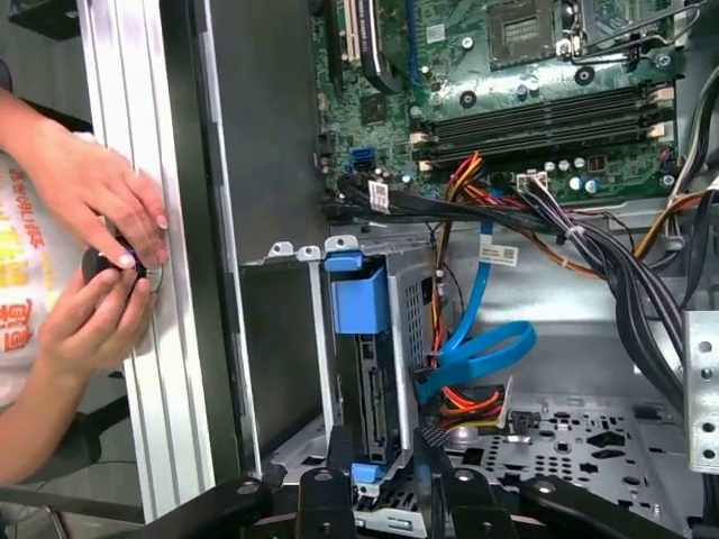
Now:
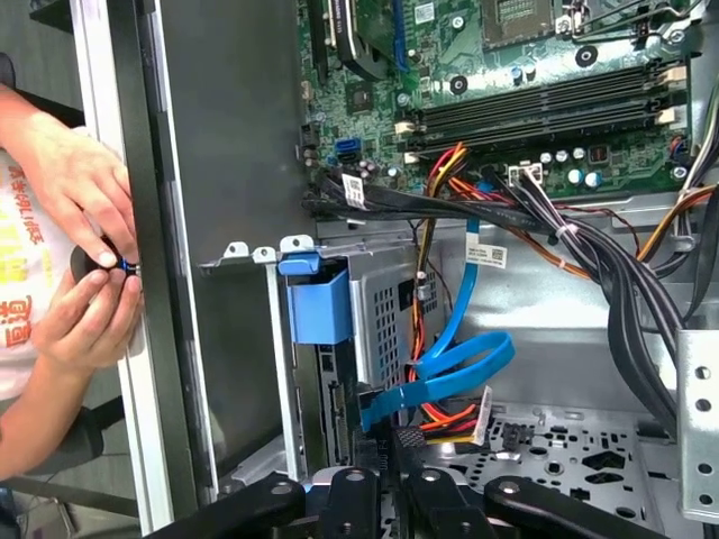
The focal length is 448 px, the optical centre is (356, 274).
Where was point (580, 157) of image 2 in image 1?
[580, 166]
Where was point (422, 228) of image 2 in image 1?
[440, 230]
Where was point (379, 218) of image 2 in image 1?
[400, 221]
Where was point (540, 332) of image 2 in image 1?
[543, 326]
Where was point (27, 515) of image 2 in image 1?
[15, 526]
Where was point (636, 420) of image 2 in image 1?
[632, 404]
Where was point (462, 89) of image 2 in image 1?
[471, 103]
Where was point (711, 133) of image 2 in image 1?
[695, 146]
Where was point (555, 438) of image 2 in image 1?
[559, 422]
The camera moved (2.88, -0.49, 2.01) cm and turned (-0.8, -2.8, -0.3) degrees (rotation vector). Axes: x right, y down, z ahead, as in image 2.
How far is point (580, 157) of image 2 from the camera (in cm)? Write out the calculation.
Match in image 1: (580, 166)
Lens distortion: small
Without the rotation = (580, 166) rotated by (0.8, 2.8, 0.3) degrees = (610, 158)
Disparity in x = 610 - 580 = 30 px
Pixels from centre = 610 - 356 = 254 px
Depth = (focal length × move right - pixels from centre × move ahead) / disparity = (448 × 2.88 - 254 × 2.01) / 30 = (1290.24 - 510.54) / 30 = 779.7 / 30 = 26.0 cm
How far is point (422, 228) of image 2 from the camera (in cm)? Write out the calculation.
Match in image 1: (440, 230)
Lens distortion: small
Without the rotation = (440, 230) rotated by (0.8, 2.8, 0.3) degrees = (463, 224)
Disparity in x = 463 - 422 = 41 px
Pixels from centre = 463 - 356 = 107 px
Depth = (focal length × move right - pixels from centre × move ahead) / disparity = (448 × 2.88 - 107 × 2.01) / 41 = (1290.24 - 215.07) / 41 = 1075.17 / 41 = 26.2 cm
